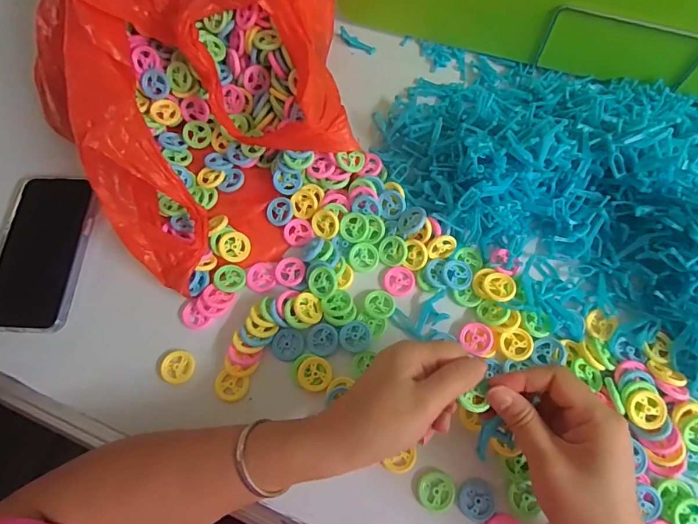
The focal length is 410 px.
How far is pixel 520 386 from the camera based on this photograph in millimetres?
279

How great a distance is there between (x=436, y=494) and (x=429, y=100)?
1.312ft

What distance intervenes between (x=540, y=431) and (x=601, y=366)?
0.420 ft

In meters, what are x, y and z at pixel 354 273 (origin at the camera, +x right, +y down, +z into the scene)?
(0.006, 0.012, 0.402)

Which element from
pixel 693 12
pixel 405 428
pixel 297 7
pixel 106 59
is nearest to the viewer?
pixel 405 428

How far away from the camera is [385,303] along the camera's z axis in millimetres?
387

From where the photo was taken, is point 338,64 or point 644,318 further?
point 338,64

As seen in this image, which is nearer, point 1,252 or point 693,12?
point 1,252

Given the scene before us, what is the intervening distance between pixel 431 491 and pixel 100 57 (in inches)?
18.10

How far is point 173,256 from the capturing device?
393 millimetres

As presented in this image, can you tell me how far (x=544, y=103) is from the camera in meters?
0.436

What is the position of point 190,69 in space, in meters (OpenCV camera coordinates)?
(-0.165, -0.201, 0.444)

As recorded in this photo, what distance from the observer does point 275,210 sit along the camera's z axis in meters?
0.426

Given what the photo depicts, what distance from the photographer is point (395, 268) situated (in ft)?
1.314

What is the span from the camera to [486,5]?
53.8cm

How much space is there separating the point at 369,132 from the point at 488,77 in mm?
152

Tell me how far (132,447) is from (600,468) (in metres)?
0.321

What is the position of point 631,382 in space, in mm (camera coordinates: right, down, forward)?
(233, 99, 329)

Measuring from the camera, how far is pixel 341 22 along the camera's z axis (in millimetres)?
501

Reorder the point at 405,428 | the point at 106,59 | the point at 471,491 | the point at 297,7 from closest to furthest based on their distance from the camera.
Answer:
the point at 405,428 < the point at 471,491 < the point at 106,59 < the point at 297,7

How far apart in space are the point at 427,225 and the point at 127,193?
0.293m

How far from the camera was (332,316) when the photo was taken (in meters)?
0.379

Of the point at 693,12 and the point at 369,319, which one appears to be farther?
the point at 693,12
